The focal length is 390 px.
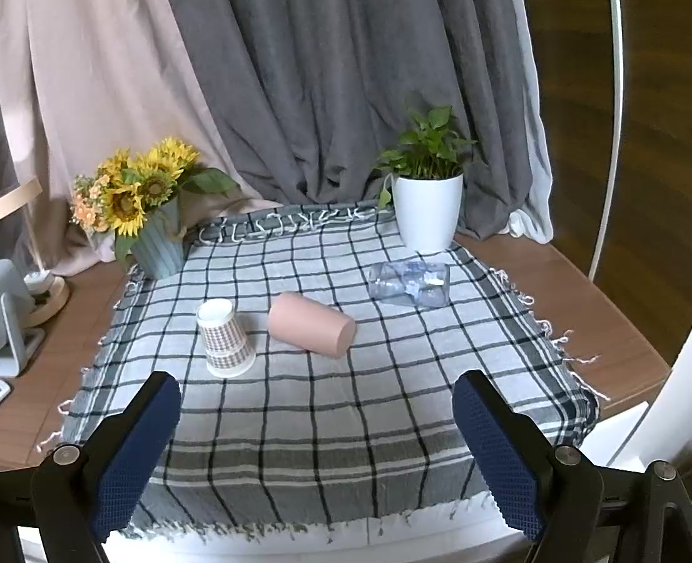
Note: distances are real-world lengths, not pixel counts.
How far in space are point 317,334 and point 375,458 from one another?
18.2 centimetres

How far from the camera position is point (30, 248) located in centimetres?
74.4

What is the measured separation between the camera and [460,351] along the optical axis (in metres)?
0.51

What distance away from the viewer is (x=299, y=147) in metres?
0.78

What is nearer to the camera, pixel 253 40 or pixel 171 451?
pixel 171 451

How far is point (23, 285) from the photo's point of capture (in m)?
0.53

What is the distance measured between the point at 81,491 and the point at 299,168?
810mm

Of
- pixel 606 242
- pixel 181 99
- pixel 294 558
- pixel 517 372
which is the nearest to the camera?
pixel 517 372

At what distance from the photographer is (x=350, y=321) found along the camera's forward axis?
511 millimetres

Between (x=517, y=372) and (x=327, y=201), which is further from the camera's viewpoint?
(x=327, y=201)

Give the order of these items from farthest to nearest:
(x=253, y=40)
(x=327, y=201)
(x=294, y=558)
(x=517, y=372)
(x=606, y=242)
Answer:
1. (x=327, y=201)
2. (x=253, y=40)
3. (x=606, y=242)
4. (x=294, y=558)
5. (x=517, y=372)

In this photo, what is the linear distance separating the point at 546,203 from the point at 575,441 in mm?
487

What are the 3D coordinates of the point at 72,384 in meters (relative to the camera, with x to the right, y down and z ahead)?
(-0.436, 0.171, 0.490)

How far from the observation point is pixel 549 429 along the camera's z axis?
0.39 meters

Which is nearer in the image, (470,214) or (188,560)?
(188,560)

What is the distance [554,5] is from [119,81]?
2.887ft

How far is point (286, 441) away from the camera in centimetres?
41.1

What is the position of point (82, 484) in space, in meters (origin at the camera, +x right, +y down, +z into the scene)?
(-0.054, 0.044, 0.059)

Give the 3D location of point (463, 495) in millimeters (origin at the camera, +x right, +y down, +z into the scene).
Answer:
(157, 278, 431)

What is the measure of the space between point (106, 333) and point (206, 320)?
0.960 feet

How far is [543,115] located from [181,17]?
0.77 meters

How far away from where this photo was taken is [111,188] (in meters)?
0.56

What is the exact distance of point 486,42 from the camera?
0.58m
